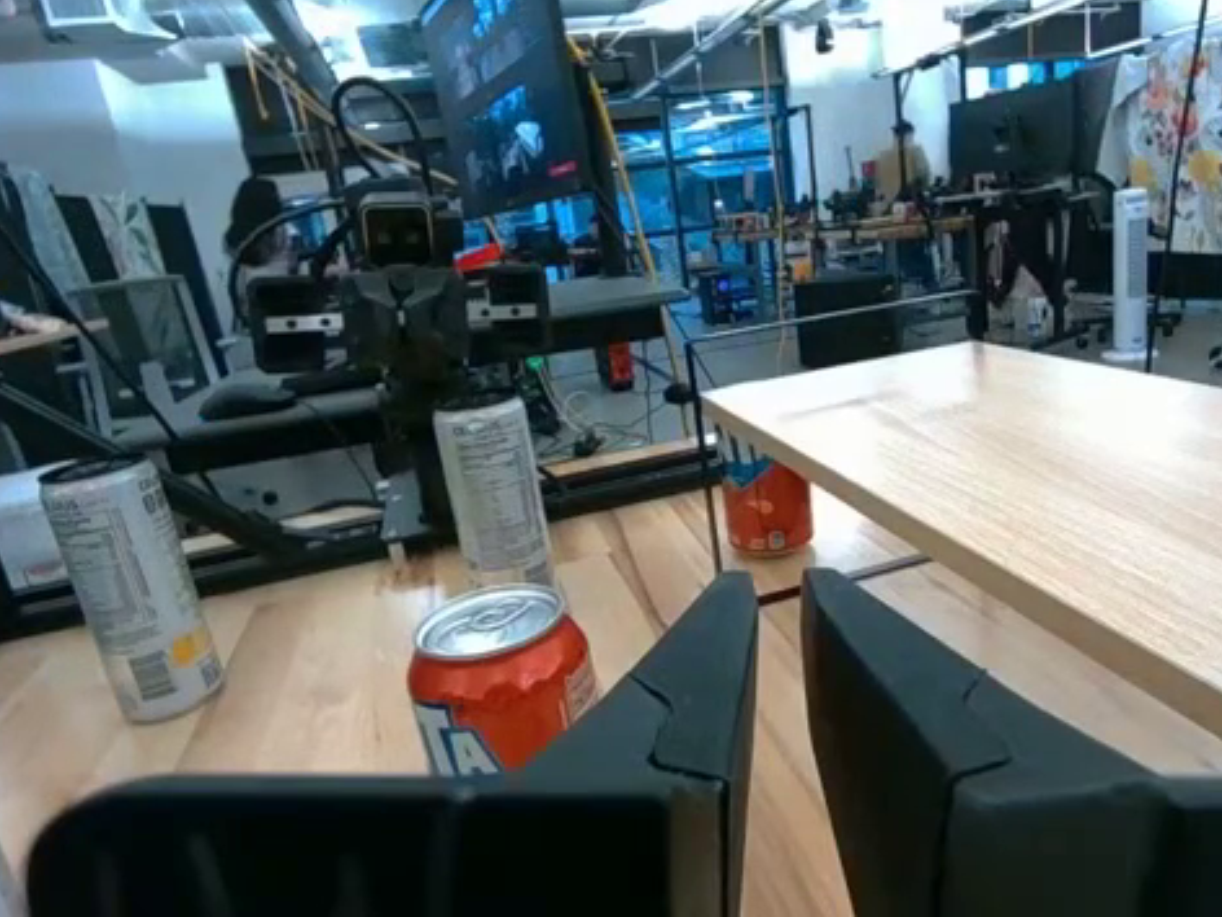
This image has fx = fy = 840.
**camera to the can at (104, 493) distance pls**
18.3in

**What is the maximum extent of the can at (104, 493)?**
6.2in

